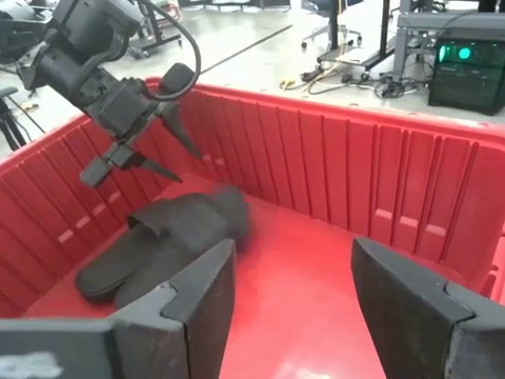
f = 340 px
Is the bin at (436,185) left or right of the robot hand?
It's right for the bin at (436,185).

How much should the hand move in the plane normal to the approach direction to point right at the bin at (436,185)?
You'd move 18.0 cm to the right and 7.0 cm down.

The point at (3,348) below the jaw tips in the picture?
Yes.

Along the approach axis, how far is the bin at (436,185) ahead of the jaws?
It's 26.0 cm.

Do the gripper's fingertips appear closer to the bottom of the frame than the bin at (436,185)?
Yes.

